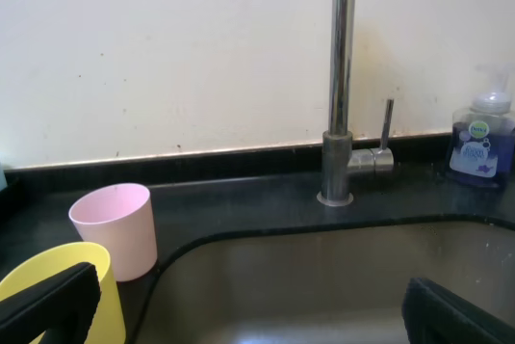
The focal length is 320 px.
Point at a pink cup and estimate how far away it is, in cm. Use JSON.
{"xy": [114, 208], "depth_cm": 34.0}
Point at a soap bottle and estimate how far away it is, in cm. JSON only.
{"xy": [488, 125], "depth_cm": 39.3}
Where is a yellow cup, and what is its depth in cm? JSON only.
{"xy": [58, 258], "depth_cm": 25.3}
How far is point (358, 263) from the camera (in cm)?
39.6
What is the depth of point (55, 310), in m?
0.08
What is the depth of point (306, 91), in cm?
46.1
